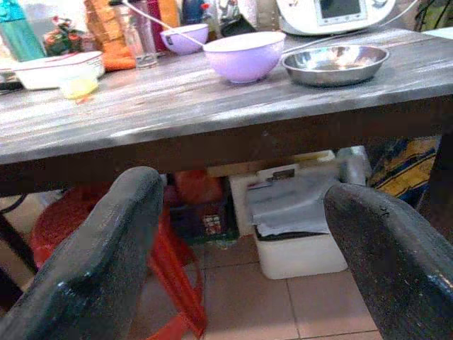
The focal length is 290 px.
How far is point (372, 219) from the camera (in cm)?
7.7
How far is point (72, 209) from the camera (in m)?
0.713
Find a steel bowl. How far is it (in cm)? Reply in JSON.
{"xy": [310, 64], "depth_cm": 49.4}
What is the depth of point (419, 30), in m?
0.957
